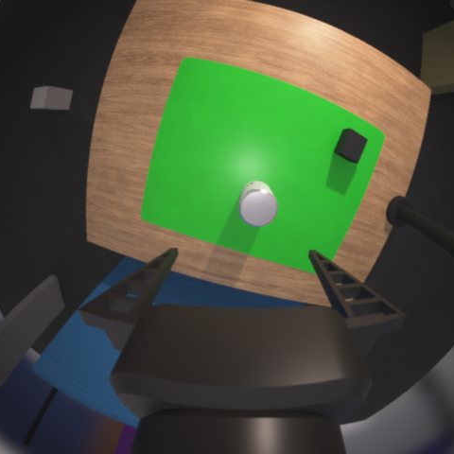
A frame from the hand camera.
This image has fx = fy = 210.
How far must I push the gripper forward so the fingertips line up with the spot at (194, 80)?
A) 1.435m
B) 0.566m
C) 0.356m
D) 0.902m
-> C) 0.356m
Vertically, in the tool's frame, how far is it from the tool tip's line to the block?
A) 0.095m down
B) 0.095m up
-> B) 0.095m up
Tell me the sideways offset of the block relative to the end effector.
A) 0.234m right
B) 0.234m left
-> A) 0.234m right
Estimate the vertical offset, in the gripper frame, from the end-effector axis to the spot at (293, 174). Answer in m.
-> 0.015m up
